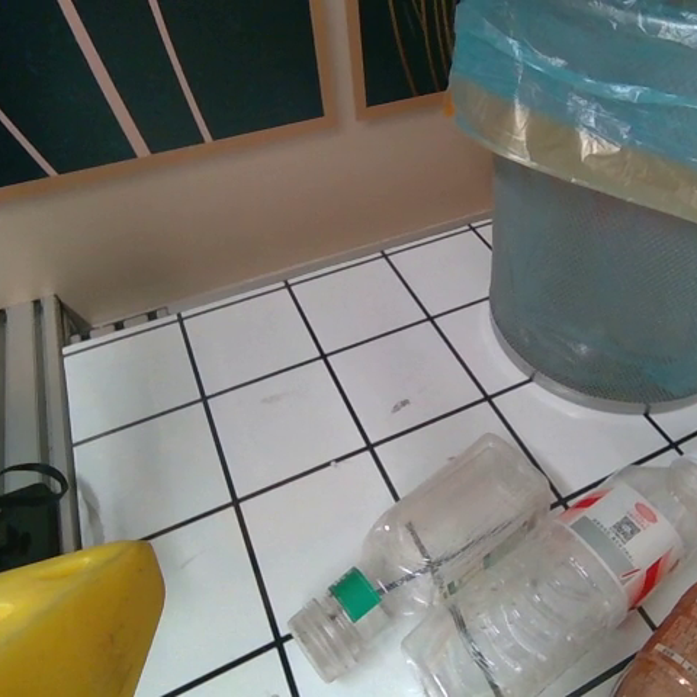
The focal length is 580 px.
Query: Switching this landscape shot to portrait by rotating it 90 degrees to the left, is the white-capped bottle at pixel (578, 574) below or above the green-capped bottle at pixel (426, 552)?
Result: above
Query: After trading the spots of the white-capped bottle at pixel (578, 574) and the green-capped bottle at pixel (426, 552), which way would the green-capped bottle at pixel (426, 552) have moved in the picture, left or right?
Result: right
